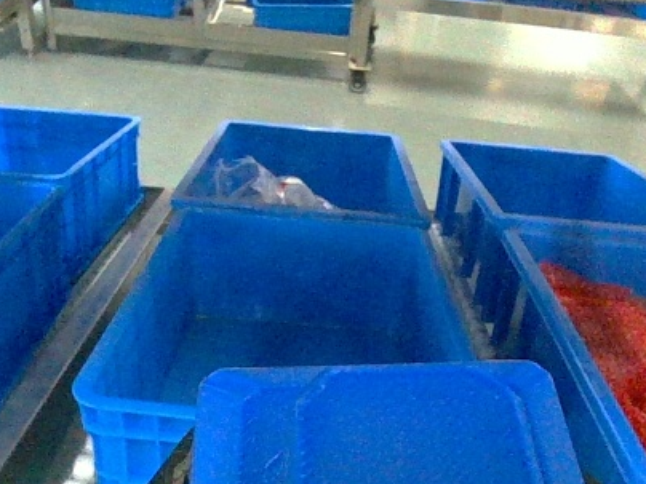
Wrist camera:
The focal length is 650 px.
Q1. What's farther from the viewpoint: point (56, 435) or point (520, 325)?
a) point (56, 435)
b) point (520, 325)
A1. b

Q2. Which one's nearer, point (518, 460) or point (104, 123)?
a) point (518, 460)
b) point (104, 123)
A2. a

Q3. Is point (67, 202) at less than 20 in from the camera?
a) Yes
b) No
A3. b

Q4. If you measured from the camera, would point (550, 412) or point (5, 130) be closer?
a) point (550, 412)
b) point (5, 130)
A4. a

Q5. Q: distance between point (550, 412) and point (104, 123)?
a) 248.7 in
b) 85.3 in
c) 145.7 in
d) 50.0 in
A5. d

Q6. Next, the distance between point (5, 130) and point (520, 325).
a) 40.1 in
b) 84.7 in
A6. a

